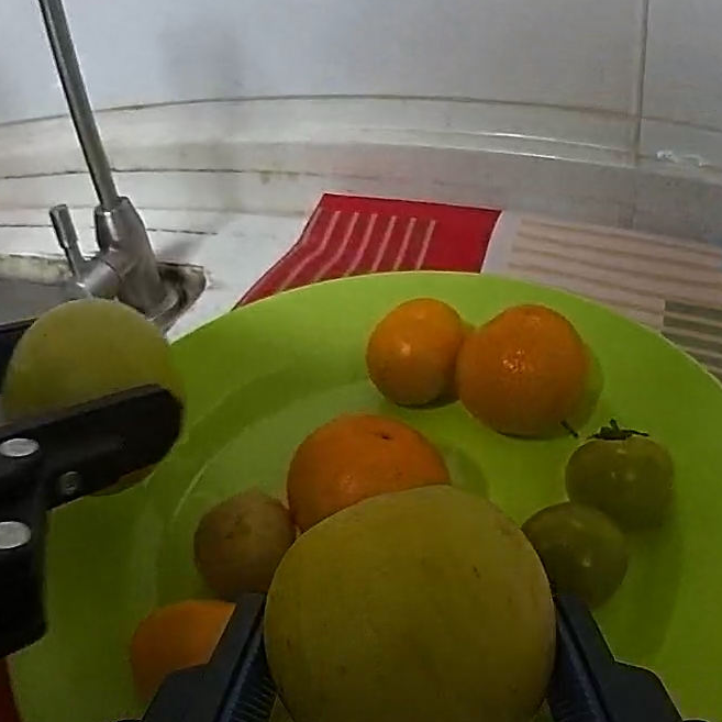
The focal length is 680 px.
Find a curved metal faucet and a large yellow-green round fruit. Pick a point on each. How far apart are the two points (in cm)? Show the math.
Curved metal faucet: at (122, 267), depth ≈ 28.5 cm
Large yellow-green round fruit: at (409, 614), depth ≈ 8.6 cm
Offset across the image ≈ 16.4 cm
Depth offset = 28.5 − 8.6 = 19.9 cm
Total distance = √(offset across the image² + depth offset²) = √(16.4² + 19.9²) = 25.8 cm
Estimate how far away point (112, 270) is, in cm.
27.9
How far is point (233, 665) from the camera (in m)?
0.09
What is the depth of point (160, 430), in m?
0.15
